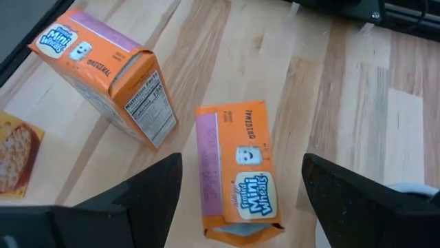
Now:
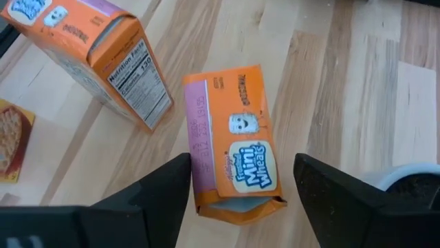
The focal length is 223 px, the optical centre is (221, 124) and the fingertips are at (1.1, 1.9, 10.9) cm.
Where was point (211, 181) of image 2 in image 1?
[218, 207]
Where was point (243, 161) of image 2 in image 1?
[248, 190]
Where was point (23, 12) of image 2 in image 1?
[50, 45]
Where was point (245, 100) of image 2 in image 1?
[250, 134]
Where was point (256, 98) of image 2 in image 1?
[261, 132]
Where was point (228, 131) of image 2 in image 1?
[235, 162]
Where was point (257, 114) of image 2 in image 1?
[261, 147]
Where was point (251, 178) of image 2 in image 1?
[254, 205]
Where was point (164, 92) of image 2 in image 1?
[171, 114]
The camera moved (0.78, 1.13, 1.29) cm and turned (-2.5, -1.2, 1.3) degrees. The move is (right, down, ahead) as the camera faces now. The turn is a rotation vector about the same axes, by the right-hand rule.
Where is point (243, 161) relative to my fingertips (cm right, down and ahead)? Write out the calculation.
Match in image 1: (248, 190)
Lens distortion: small
With the camera's turn undone = (248, 190) rotated by (2.5, 1.2, -1.3) degrees = (254, 179)
Disparity in y = 179 - 161 = 18 px
Pixels from centre = 179 - 124 = 55 px
Depth = (focal length * move down - pixels from centre * move ahead) / disparity = (223 * 1.13 - 55 * 1.29) / 18 = (251.99 - 70.95) / 18 = 181.04 / 18 = 10.1 cm
Right of the camera = (x - centre x) * depth / focal length = (243 - 221) * 10.1 / 223 = 1.0 cm
Down from the camera = (y - centre y) * depth / focal length = (161 - 124) * 10.1 / 223 = 1.7 cm
Offset = (right, down, depth) - fingertips = (1.0, 1.7, 10.1) - (1.1, 1.9, 10.9) = (-0.1, -0.2, -0.8) cm
Between the fingers? yes
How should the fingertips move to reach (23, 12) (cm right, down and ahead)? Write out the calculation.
Match in image 1: (50, 45)
Lens distortion: small
With the camera's turn undone = (50, 45) rotated by (2.5, 1.2, -1.3) degrees = (53, 39)
Disparity in x = 53 - 23 = 30 px
Pixels from centre = 53 - 221 = -168 px
Depth = (focal length * move right - pixels from centre * move ahead) / disparity = (223 * 0.78 - (-168) * 1.29) / 30 = (173.94 - (-216.72)) / 30 = 390.66 / 30 = 13.0 cm
Right of the camera: about -11.7 cm
Down from the camera: about -6.6 cm
Offset = (right, down, depth) - fingertips = (-11.7, -6.6, 13.0) - (1.1, 1.9, 10.9) = (-12.8, -8.5, 2.1) cm
Between the fingers? no
